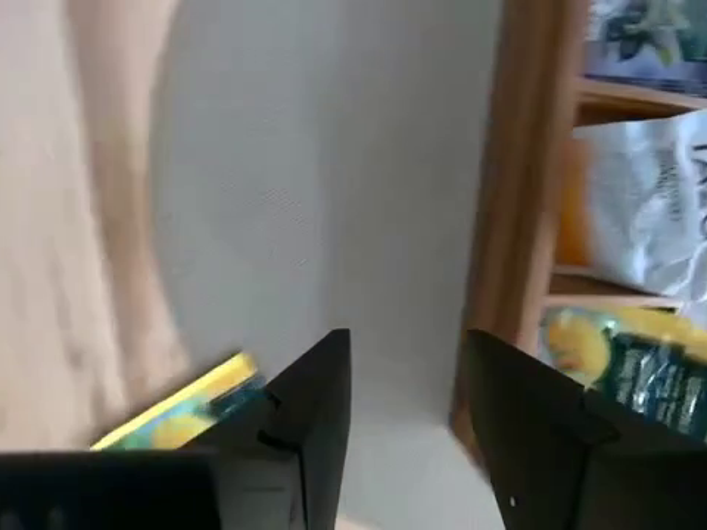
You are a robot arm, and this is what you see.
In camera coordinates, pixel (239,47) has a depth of 0.180 metres.
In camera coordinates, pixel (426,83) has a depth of 0.197 metres.
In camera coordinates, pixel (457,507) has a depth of 0.249 metres.
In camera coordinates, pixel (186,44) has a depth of 0.176 metres.
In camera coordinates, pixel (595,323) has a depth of 0.192 metres.
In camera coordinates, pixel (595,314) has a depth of 0.190 metres.
